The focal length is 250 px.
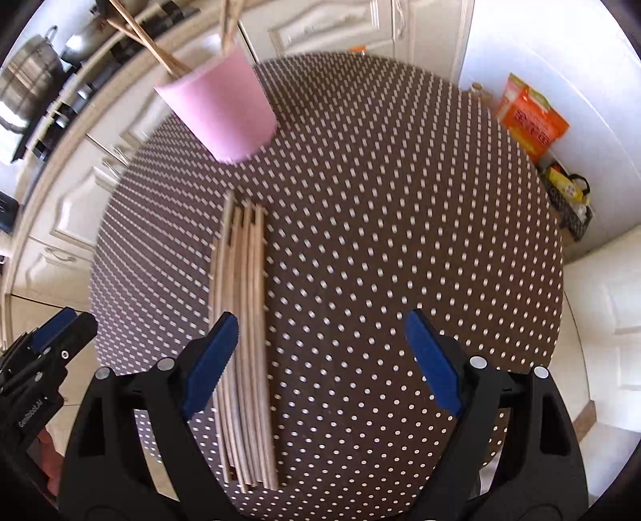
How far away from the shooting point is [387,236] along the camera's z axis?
185mm

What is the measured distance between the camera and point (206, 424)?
163 mm

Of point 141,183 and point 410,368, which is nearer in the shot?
point 410,368

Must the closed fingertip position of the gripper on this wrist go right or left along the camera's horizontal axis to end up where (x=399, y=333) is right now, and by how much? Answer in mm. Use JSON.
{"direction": "right", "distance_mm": 54}

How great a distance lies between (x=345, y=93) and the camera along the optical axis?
23.5 centimetres

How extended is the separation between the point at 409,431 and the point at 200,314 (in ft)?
0.647

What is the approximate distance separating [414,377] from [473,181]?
16.9cm

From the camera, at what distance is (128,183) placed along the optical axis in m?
0.266

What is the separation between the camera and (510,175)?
0.179 m

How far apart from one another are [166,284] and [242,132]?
16.2cm

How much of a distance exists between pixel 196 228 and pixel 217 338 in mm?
160

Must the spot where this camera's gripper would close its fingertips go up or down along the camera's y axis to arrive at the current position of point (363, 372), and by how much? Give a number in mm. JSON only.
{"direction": "down", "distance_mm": 54}

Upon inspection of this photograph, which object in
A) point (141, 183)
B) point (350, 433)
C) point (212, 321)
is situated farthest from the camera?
point (141, 183)

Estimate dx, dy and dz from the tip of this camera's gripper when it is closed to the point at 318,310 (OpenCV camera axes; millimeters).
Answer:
(-4, 10, 49)

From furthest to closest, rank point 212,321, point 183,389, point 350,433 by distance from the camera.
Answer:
point 212,321
point 350,433
point 183,389

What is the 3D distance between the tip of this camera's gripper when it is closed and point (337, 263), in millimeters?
62

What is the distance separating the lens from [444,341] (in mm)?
84

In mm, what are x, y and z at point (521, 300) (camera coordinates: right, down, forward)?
(161, 43, 149)

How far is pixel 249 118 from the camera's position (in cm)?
19.4

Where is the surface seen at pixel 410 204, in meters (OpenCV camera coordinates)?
(0.071, -0.034, 0.188)

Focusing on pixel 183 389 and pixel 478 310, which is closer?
pixel 183 389

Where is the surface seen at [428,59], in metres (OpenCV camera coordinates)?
(0.374, -0.663, 0.626)

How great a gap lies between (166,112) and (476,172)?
1.925ft

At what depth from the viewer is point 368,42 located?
1.622 feet

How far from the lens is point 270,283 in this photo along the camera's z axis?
0.190m

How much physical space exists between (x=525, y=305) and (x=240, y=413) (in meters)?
0.246

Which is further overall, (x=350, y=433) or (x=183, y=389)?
(x=350, y=433)
